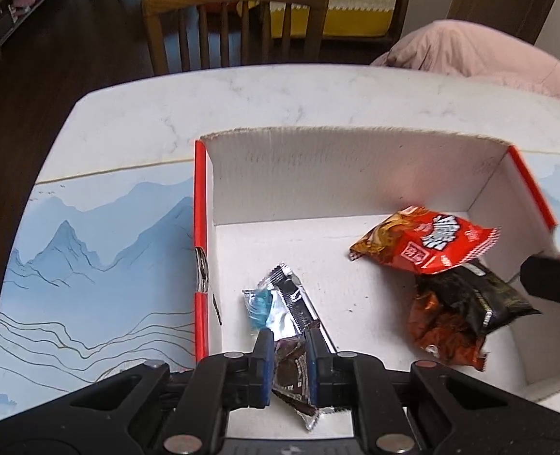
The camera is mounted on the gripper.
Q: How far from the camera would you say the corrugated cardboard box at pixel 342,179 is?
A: 0.31 meters
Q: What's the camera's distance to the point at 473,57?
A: 0.67 meters
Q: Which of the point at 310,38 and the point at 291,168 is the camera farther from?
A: The point at 310,38
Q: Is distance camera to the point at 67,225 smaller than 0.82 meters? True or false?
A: True
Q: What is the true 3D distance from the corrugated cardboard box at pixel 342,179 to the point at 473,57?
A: 0.63 meters
